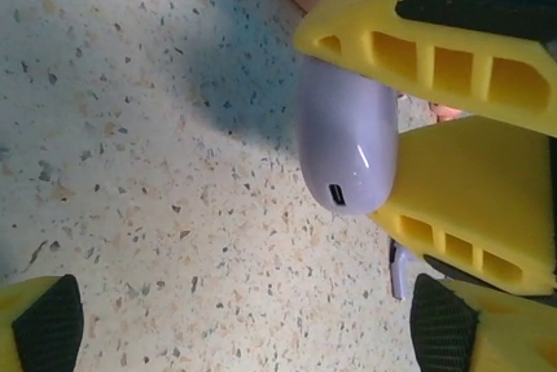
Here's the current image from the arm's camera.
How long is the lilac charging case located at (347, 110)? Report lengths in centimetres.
3.5 centimeters.
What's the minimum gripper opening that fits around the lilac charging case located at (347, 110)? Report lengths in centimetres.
2.5 centimeters.
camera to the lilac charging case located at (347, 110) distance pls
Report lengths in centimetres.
11.4 centimeters.
